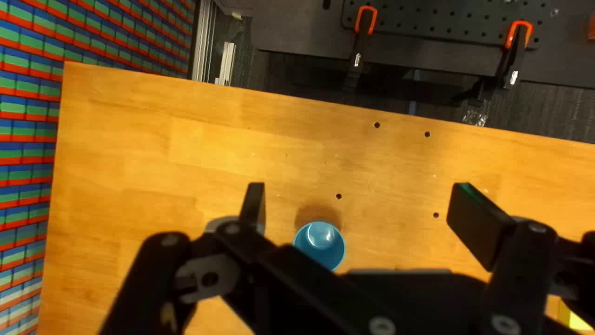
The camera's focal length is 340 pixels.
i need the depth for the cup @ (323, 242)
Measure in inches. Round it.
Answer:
~22 inches
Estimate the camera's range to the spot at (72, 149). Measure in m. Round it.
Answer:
~0.63 meters
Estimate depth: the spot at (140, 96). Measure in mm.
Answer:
~605 millimeters
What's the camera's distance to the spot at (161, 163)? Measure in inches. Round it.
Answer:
~24 inches
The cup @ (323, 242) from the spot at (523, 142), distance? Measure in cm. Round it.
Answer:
~35 centimeters
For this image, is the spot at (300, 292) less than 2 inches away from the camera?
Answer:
no
